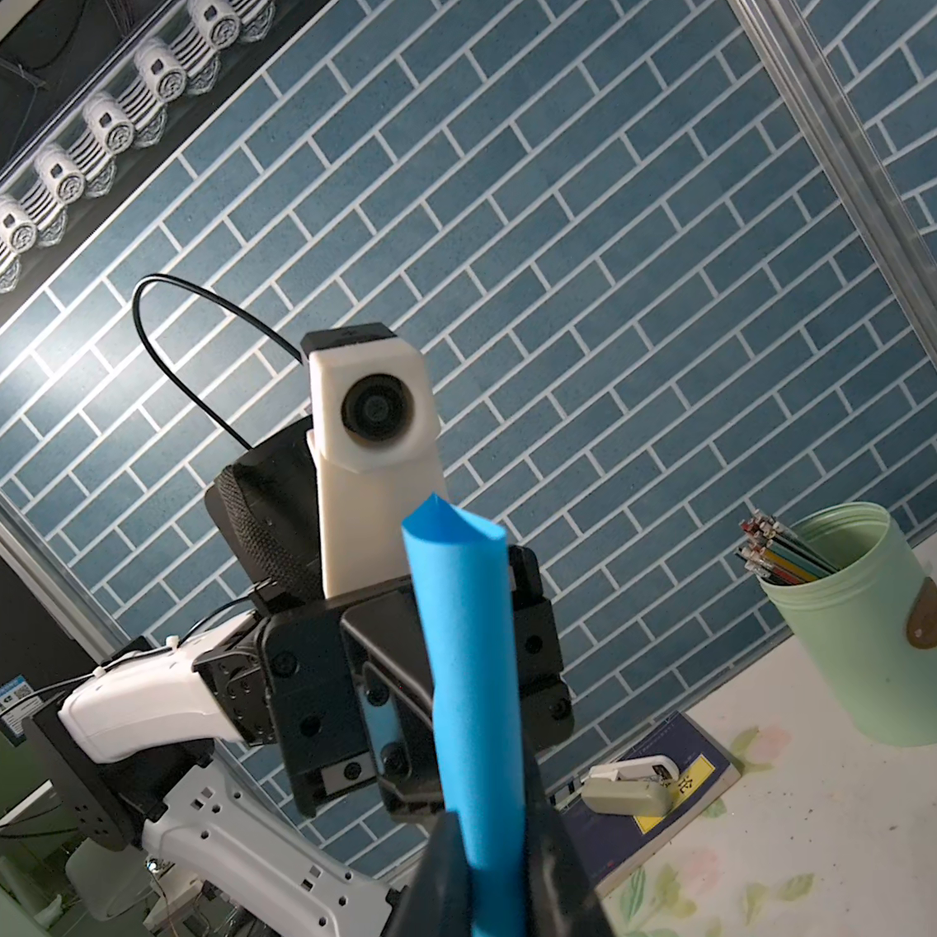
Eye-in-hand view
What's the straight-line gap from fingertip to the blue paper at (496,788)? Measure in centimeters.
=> About 2.5 centimeters
